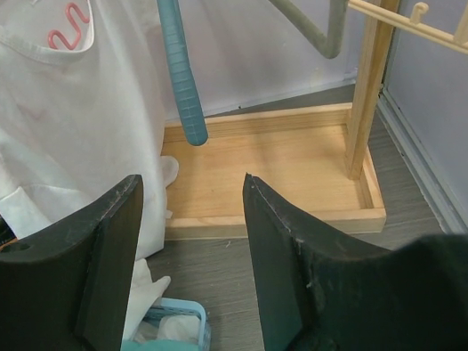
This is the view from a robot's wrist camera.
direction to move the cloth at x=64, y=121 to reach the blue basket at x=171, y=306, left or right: right
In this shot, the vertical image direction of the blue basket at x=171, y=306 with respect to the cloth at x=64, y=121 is down.
